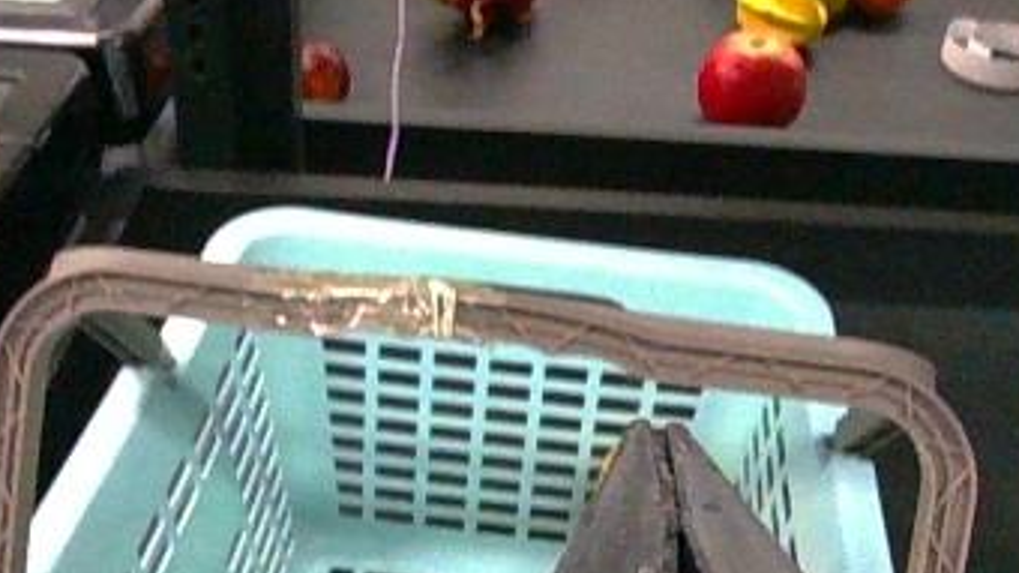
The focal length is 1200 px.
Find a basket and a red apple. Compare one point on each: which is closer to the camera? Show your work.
Basket: at (307, 517), depth ≈ 64.5 cm
Red apple: at (753, 82), depth ≈ 104.8 cm
Depths: 64.5 < 104.8
Closer to the camera: basket
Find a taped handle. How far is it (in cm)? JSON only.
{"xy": [100, 283], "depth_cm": 34.4}
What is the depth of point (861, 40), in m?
1.261
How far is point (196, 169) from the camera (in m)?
0.840
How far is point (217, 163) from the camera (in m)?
0.842
